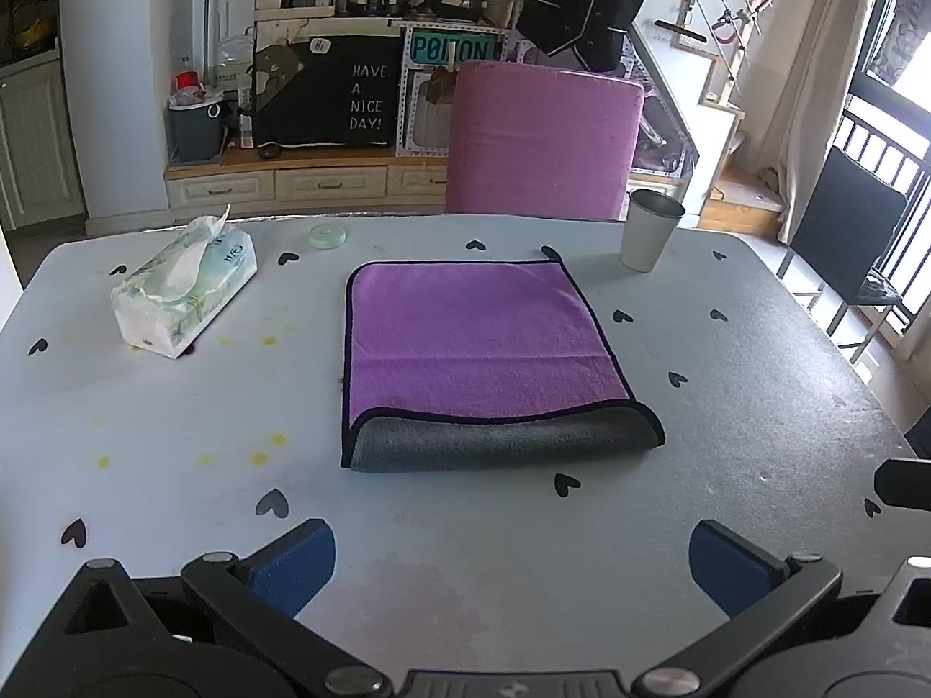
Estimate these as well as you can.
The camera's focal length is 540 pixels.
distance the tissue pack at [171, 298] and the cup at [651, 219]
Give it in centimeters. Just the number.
59.8
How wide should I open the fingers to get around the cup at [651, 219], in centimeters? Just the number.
6.4
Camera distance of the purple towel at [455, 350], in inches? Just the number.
22.3
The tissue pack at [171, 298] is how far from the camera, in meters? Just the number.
0.463
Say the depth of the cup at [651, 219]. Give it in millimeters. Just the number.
685
